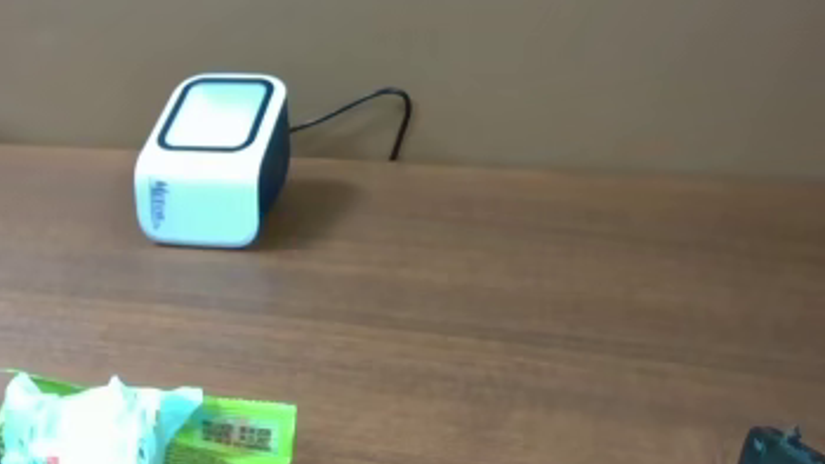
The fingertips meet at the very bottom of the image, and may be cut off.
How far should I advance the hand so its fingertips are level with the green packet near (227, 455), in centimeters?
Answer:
17.1 cm
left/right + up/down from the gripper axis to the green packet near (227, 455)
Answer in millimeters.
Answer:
left by 59 mm, down by 166 mm
